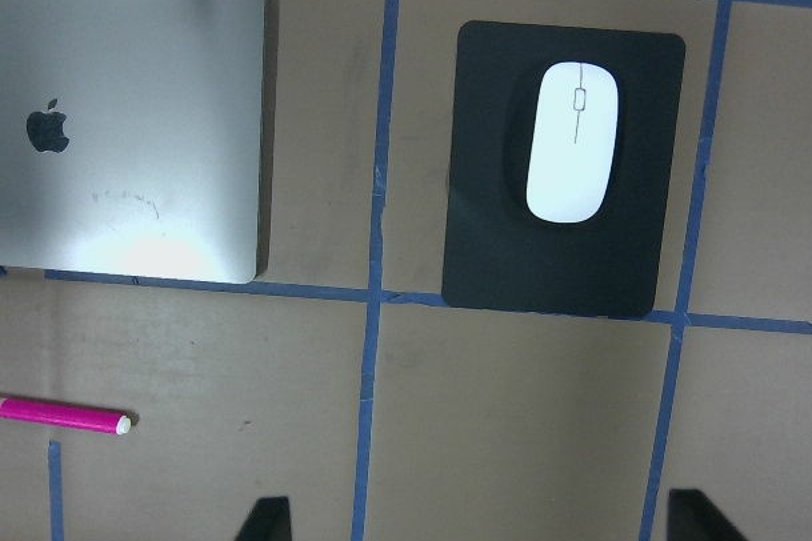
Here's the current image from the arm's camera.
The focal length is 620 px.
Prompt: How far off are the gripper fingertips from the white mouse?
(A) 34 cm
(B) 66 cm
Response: A

